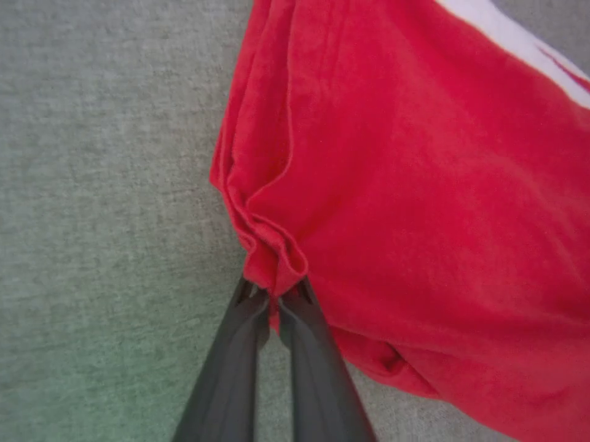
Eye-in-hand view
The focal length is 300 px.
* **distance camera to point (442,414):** 13 centimetres
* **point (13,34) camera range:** 9 centimetres
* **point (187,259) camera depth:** 10 centimetres
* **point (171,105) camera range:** 10 centimetres
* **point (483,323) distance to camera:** 12 centimetres
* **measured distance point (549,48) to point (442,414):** 19 centimetres
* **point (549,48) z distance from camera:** 16 centimetres
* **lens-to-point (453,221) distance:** 13 centimetres
